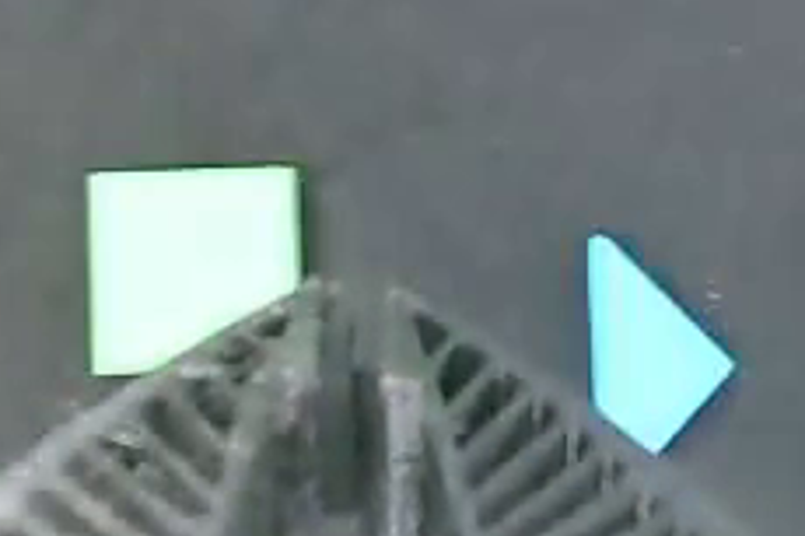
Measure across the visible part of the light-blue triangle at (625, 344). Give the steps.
Physical span ≈ 2.1 cm
Edge pixels: (592, 379), (671, 299)
Apparent span = √((671 - 592)² + (379 - 299)²) = 112 px
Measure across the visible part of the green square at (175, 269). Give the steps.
Physical span ≈ 3.7 cm
Edge pixels: (91, 274), (297, 264)
Apparent span = √((297 - 91)² + (274 - 264)²) = 206 px
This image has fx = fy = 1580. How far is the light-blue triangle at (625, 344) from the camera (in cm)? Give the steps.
Distance from the camera = focal length · physical span / apparent span = 1580 · 2.1 / 112 = 29.6 cm
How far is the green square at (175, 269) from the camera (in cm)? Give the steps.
Distance from the camera = focal length · physical span / apparent span = 1580 · 3.7 / 206 = 28.4 cm
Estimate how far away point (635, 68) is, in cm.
30.7
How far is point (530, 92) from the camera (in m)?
0.30
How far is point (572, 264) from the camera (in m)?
0.30
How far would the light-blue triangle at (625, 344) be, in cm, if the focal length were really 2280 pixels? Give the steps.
Distance from the camera = focal length · physical span / apparent span = 2280 · 2.1 / 112 = 42.8 cm
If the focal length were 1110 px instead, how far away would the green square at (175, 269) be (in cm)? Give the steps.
Distance from the camera = focal length · physical span / apparent span = 1110 · 3.7 / 206 = 19.9 cm
